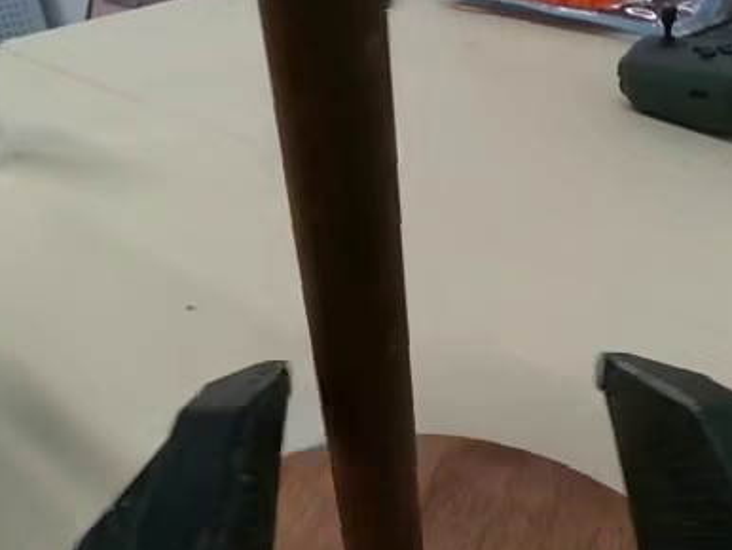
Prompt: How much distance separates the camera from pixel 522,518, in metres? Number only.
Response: 0.175

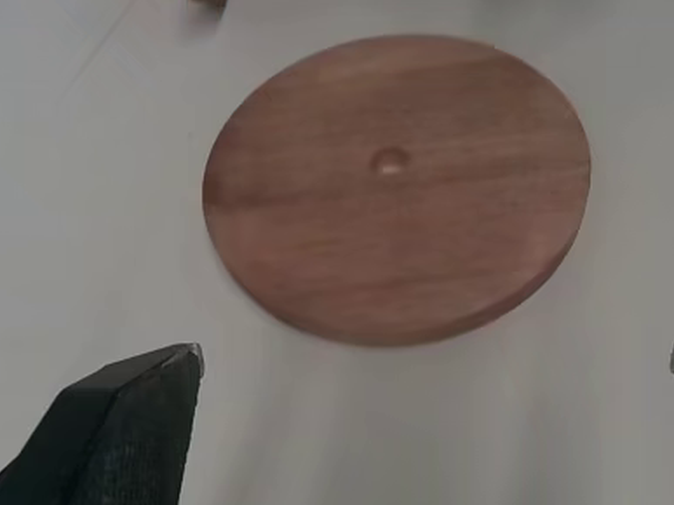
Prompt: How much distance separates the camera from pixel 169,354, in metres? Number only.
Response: 0.094

